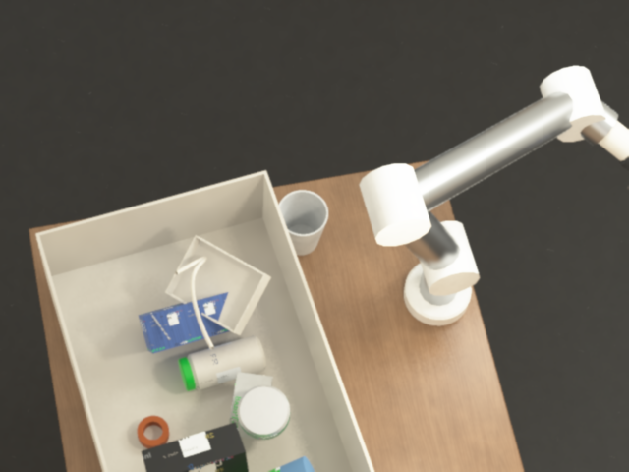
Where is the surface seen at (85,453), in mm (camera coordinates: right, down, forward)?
(-380, 362, 2853)

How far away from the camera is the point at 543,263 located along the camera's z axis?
385.1 centimetres

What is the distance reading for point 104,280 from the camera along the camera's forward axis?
2.987m

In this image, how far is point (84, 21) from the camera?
4.078m

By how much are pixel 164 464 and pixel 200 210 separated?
511 millimetres

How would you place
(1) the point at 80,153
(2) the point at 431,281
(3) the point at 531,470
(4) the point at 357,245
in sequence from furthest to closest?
(1) the point at 80,153 > (3) the point at 531,470 > (4) the point at 357,245 > (2) the point at 431,281

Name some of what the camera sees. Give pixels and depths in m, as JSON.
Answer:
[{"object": "jar", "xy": [222, 363], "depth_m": 2.864}]

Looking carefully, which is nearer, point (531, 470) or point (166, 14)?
point (531, 470)

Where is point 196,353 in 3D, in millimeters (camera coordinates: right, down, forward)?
(-199, 197, 2879)

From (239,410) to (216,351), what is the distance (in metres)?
0.146

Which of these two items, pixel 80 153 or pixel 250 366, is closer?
pixel 250 366

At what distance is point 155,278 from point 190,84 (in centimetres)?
110.9

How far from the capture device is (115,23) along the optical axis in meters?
4.079

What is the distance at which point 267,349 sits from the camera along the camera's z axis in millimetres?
2944

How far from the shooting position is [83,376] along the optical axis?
290.9 centimetres

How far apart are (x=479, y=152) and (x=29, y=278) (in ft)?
4.644

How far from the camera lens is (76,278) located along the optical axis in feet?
9.797

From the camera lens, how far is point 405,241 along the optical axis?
8.648 ft
